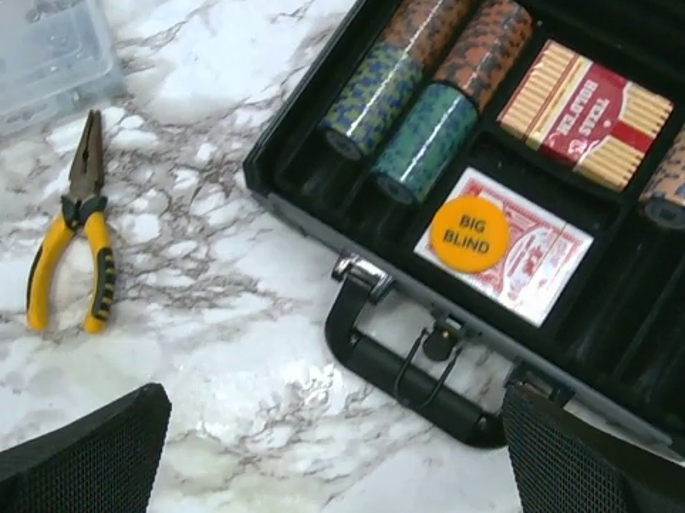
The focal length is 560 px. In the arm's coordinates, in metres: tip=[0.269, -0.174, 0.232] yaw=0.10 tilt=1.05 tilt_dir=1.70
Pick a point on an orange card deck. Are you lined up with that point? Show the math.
Orange card deck: pixel (586, 104)
Spot straight below the gripper: (368, 414)
Gap right in the picture ≈ 0.142 m
Gap up in the picture ≈ 0.193 m
Picture right, in the arm's axes = (cos(yaw), sin(yaw)) = (cos(0.10), sin(0.10)) = (0.995, 0.100)
Picture up, in the arm's axes = (-sin(yaw), cos(yaw)) = (-0.100, 0.995)
Move = gap right × picture right + gap up × picture up = 0.142 × (0.995, 0.100) + 0.193 × (-0.100, 0.995) = (0.122, 0.206) m
Goal = tip + move = (0.269, -0.174) + (0.122, 0.206) = (0.391, 0.032) m
Length of the move = √(0.122² + 0.206²) = 0.239 m
Lined up (within 0.02 m)? 0.239 ≥ 0.02, so no
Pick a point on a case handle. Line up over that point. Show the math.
Case handle: pixel (412, 377)
Spot straight below the gripper: (368, 414)
Gap right in the picture ≈ 0.028 m
Gap up in the picture ≈ 0.021 m
Picture right, in the arm's axes = (cos(yaw), sin(yaw)) = (cos(0.10), sin(0.10)) = (0.995, 0.100)
Picture up, in the arm's axes = (-sin(yaw), cos(yaw)) = (-0.100, 0.995)
Move = gap right × picture right + gap up × picture up = 0.028 × (0.995, 0.100) + 0.021 × (-0.100, 0.995) = (0.026, 0.024) m
Goal = tip + move = (0.269, -0.174) + (0.026, 0.024) = (0.295, -0.150) m
Length of the move = √(0.026² + 0.024²) = 0.035 m
Lined up before the move (within 0.02 m)? 0.035 ≥ 0.02, so no
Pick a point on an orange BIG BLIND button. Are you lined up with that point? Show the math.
Orange BIG BLIND button: pixel (469, 230)
Spot straight below the gripper: (368, 414)
Gap right in the picture ≈ 0.065 m
Gap up in the picture ≈ 0.110 m
Picture right, in the arm's axes = (cos(yaw), sin(yaw)) = (cos(0.10), sin(0.10)) = (0.995, 0.100)
Picture up, in the arm's axes = (-sin(yaw), cos(yaw)) = (-0.100, 0.995)
Move = gap right × picture right + gap up × picture up = 0.065 × (0.995, 0.100) + 0.110 × (-0.100, 0.995) = (0.054, 0.116) m
Goal = tip + move = (0.269, -0.174) + (0.054, 0.116) = (0.323, -0.058) m
Length of the move = √(0.054² + 0.116²) = 0.128 m
Lined up (within 0.02 m)? 0.128 ≥ 0.02, so no
